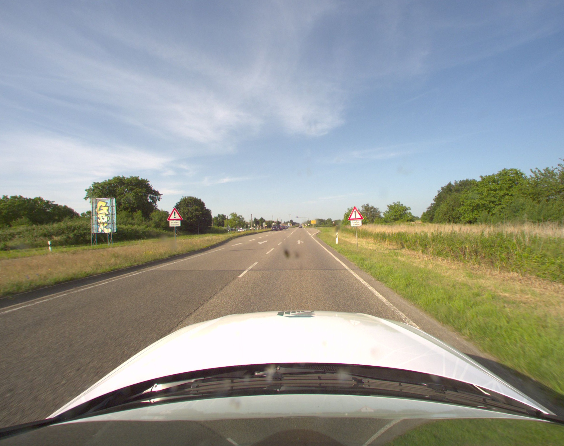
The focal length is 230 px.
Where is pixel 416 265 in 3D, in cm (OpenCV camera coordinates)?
(473, 149, 768)

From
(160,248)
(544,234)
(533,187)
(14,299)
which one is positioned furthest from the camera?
(533,187)

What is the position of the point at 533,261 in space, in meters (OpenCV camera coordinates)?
(7.68, 1.17, 6.51)

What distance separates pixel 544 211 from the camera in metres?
24.6

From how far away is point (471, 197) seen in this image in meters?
44.7

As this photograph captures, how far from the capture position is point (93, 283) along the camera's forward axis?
6.33 metres

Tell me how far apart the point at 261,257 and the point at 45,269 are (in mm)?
7069

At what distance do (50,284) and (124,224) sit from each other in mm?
49748

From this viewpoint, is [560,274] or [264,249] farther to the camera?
[264,249]

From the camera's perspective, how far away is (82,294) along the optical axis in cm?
539

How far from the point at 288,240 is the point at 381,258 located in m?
14.3

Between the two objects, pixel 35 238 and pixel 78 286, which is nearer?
pixel 78 286

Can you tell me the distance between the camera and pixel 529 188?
3418cm

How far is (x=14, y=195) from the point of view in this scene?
53555mm

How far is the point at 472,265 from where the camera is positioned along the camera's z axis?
768cm

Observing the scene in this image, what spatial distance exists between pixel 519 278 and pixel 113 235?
142 feet

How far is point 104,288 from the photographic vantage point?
593 centimetres

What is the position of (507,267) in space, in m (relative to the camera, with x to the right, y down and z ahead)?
(7.48, 1.47, 7.10)

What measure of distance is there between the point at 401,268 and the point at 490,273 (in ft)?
8.83

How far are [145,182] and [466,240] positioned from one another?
233 feet

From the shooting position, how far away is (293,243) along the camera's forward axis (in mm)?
18652

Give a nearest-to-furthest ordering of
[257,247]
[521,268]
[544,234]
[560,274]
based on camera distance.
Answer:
[560,274] → [521,268] → [544,234] → [257,247]

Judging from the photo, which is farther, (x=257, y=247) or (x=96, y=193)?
(x=96, y=193)
